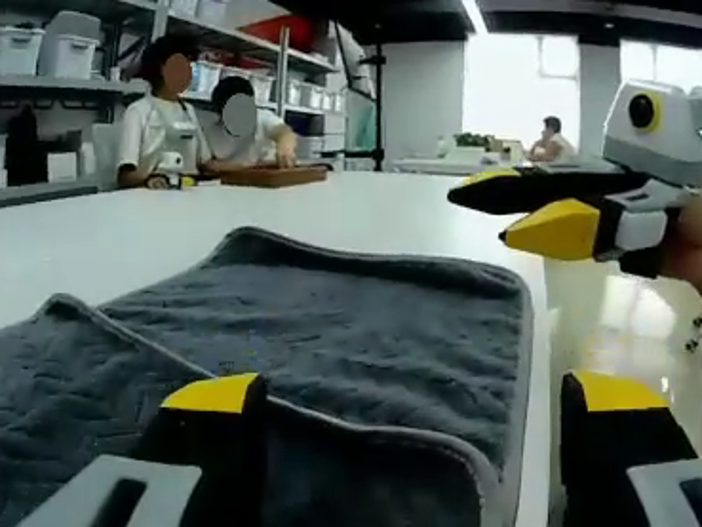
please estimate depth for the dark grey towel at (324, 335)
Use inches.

Roughly 11.5 inches.

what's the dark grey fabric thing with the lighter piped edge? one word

Towel

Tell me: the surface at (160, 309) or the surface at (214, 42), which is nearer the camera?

Closer: the surface at (160, 309)

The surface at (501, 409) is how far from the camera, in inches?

Around 7.8 inches.

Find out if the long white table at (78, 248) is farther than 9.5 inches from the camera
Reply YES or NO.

YES

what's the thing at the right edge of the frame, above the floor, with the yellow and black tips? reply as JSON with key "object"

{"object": "gripper"}

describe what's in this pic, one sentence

A dark grey cloth lies partly folded on a white table between yellow-tipped gripper jaws, with another gripper at the right and people sitting in the background near storage shelves and windows.

